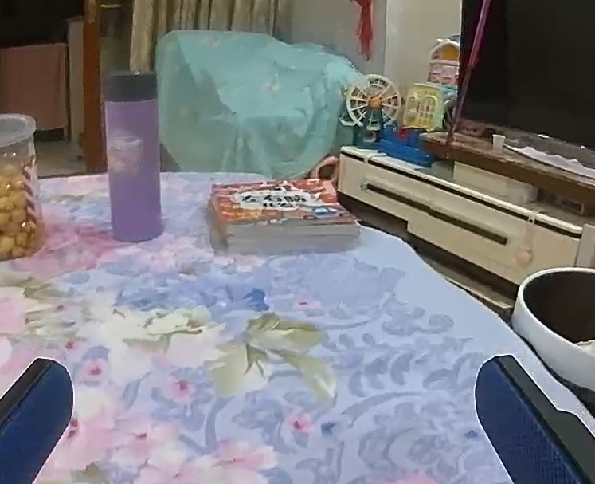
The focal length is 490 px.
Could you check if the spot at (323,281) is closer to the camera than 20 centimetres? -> No.
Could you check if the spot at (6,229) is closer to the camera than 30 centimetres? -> No.
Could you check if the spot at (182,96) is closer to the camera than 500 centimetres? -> Yes.
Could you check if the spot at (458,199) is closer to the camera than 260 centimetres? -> Yes.
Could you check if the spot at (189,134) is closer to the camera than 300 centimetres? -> Yes.
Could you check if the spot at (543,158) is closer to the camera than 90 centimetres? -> No.
